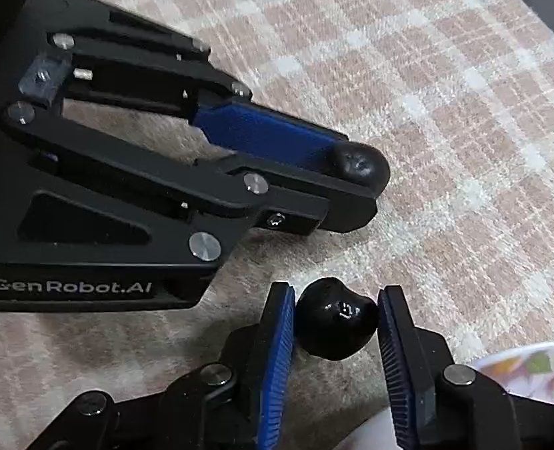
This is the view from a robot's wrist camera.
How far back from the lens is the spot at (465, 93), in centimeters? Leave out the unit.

17.2

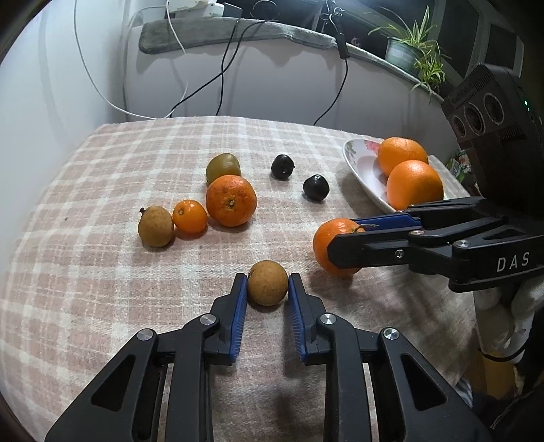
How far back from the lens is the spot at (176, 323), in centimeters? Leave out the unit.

10.3

